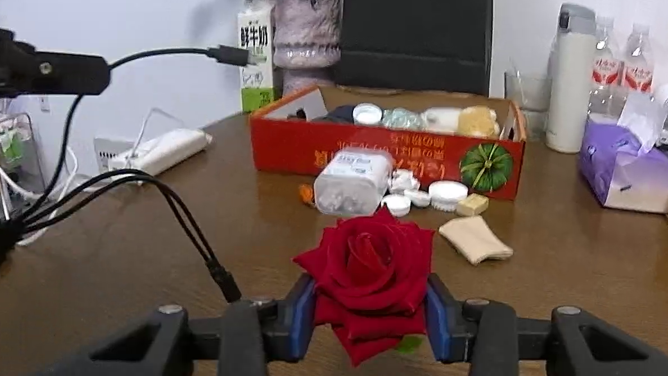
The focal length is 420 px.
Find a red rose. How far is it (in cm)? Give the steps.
Position in the image: (370, 266)
Opposite edges: (354, 218), (396, 344)
Size in the image = √((396 - 354)² + (344 - 218)²) = 133 px
Actual size ≈ 4.2 cm
Distance from the camera = focal length × actual size / size in the image = 420 × 4.2 / 133 = 13.3 cm
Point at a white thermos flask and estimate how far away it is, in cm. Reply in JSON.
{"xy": [576, 30], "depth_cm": 52.9}
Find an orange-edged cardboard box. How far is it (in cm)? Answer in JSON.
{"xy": [292, 144], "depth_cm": 48.5}
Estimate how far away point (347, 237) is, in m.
0.130
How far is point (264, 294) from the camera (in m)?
0.296
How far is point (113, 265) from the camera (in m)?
0.314
